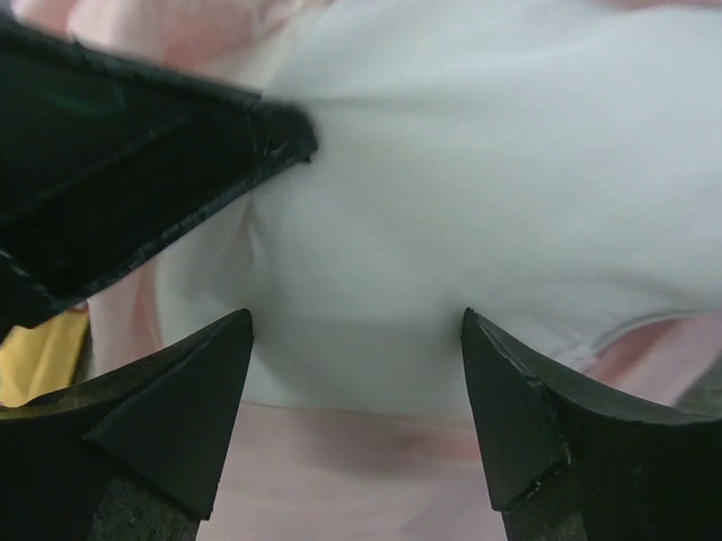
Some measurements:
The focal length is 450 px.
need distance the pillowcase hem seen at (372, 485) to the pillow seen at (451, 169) About 5.0 inches.
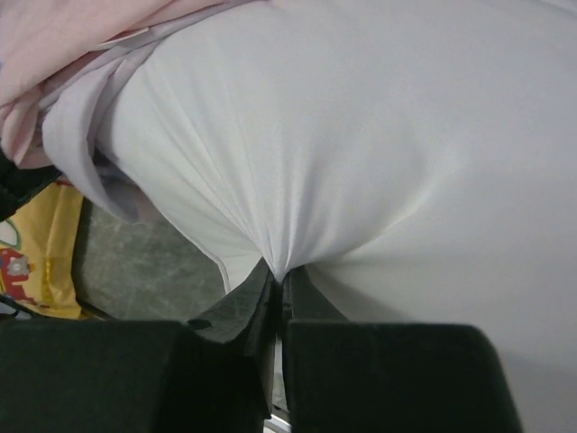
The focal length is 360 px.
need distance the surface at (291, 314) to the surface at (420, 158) About 3.6 inches.
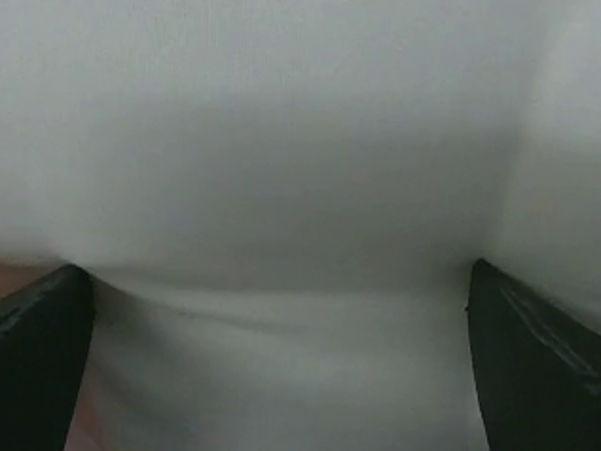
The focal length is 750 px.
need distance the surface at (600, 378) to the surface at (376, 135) About 2.0 inches.
